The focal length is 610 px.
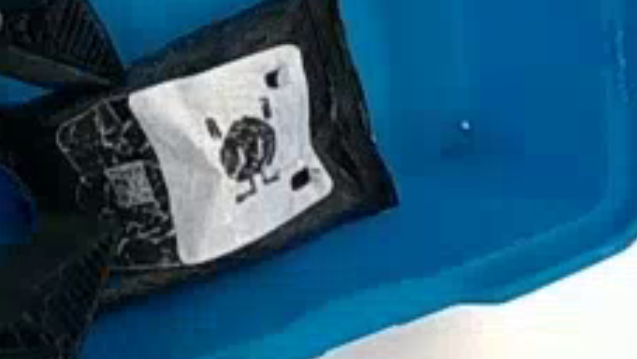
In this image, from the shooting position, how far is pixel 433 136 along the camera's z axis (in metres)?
0.284

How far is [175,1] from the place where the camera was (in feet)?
0.778

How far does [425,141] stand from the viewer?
28.3 cm

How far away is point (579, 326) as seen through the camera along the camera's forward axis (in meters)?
0.335

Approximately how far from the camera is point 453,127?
286mm

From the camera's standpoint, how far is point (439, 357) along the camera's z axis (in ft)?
1.005
